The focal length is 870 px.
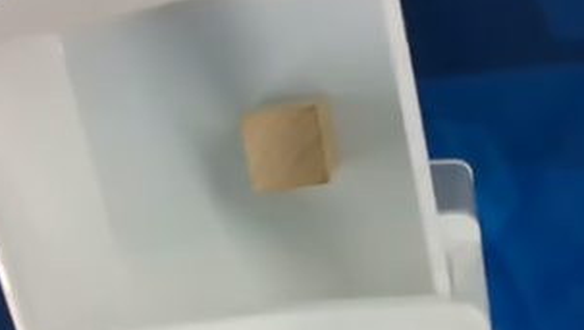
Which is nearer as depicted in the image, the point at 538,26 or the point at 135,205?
the point at 135,205

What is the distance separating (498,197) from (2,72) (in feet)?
0.85

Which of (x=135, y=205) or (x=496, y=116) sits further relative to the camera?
(x=496, y=116)

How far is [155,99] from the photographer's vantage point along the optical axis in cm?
36.5

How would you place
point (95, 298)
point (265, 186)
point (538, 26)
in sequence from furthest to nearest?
point (538, 26) → point (95, 298) → point (265, 186)

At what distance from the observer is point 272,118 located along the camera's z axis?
13.07 inches

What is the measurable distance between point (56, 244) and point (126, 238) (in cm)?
4.9

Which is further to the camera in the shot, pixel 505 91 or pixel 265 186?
pixel 505 91

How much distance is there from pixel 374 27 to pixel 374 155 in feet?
0.17

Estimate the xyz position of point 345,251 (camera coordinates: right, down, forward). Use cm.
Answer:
(2.3, 3.7, 36.7)

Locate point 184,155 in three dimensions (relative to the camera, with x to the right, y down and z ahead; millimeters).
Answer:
(-46, -4, 369)

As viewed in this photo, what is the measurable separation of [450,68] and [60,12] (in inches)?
8.93

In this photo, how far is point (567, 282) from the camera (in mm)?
464

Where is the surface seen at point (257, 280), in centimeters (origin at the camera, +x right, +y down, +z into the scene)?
(-1.5, 5.1, 37.7)

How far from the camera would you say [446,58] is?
1.463 feet

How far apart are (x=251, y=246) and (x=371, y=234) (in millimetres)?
52

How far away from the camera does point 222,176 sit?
0.37 m

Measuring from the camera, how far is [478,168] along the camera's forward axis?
1.497 feet

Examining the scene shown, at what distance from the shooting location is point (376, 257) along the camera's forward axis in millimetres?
365

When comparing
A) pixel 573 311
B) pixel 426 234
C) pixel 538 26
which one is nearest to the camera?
pixel 426 234

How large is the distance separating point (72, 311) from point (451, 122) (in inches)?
8.66

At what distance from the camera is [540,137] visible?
448mm

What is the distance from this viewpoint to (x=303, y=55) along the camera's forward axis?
35.0cm
